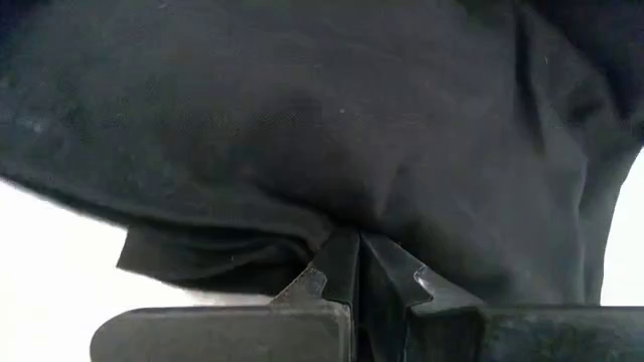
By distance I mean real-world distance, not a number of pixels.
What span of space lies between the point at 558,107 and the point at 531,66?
0.02 metres

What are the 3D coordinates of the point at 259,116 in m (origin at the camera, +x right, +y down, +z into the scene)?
(-0.022, -0.023, 0.111)

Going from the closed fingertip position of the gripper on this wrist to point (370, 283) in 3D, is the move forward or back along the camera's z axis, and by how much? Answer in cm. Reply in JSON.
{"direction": "back", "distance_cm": 2.7}

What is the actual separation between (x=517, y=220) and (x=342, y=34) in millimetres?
107

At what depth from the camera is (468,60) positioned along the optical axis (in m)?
0.14

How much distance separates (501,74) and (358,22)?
7.2 cm

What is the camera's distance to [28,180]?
90mm

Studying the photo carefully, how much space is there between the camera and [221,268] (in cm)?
10.2

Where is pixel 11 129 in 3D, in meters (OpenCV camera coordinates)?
(-0.089, -0.016, 0.092)

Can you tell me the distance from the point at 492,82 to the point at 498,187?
48 millimetres

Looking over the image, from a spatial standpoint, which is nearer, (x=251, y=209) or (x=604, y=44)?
(x=251, y=209)

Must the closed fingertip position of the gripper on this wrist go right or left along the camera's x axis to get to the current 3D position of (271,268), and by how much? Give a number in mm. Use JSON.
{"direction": "left", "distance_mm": 28}

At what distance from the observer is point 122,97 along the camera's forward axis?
0.10 m

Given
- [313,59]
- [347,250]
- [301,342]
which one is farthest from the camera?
[313,59]

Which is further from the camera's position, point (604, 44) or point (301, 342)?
point (604, 44)

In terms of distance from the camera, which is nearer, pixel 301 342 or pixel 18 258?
pixel 301 342

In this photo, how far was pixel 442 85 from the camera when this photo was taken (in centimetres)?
13.8

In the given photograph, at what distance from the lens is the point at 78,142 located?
9.7 centimetres

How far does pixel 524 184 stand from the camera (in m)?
0.14

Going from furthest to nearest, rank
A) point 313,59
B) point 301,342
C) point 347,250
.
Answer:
point 313,59
point 347,250
point 301,342

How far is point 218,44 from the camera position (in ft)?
0.37

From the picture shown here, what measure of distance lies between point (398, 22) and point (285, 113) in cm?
6.6

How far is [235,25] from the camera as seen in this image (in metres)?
0.12

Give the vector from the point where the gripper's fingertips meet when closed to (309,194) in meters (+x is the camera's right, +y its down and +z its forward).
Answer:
(-0.015, -0.016, 0.001)

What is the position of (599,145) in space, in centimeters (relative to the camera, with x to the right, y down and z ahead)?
(13.4, -1.9, 15.7)

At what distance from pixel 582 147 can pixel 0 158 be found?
0.736 ft

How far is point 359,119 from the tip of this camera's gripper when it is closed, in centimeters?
4.5
